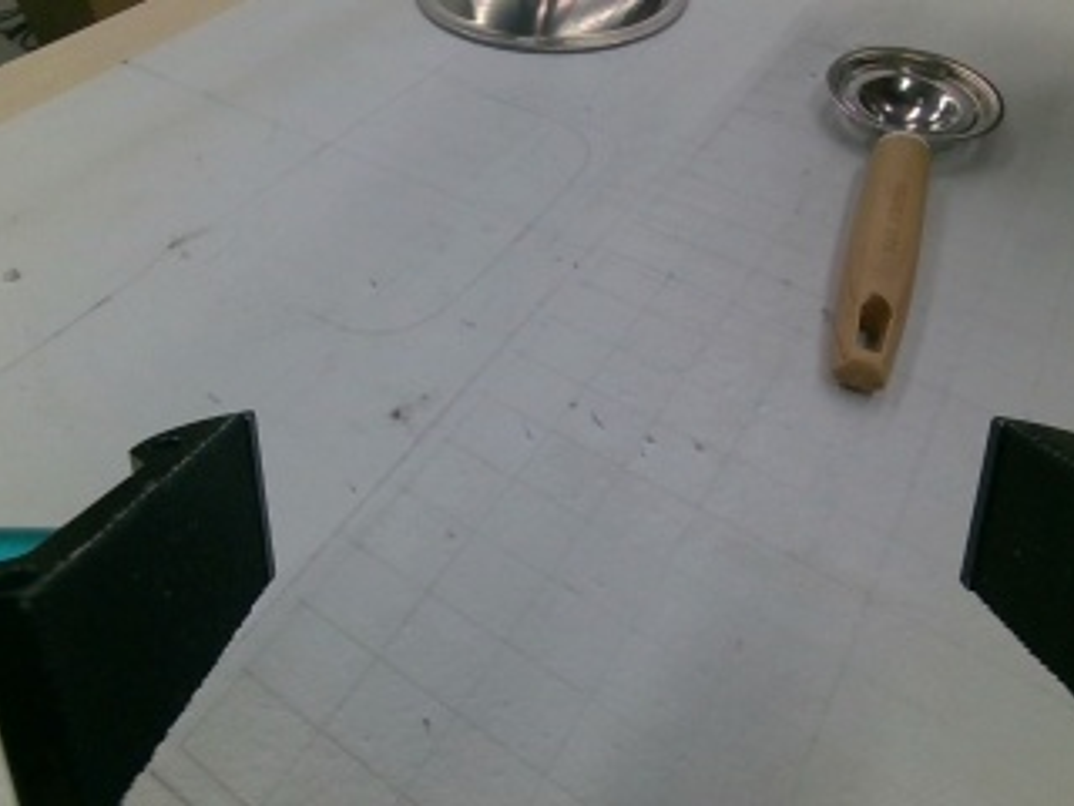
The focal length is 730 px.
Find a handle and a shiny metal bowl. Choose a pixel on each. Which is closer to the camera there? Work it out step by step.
Handle: pixel (881, 260), depth ≈ 24.0 cm
Shiny metal bowl: pixel (901, 88), depth ≈ 32.2 cm
Depths: 24.0 < 32.2
Answer: handle
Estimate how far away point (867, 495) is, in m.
0.20
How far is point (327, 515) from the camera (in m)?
0.20
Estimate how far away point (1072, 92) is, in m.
0.35
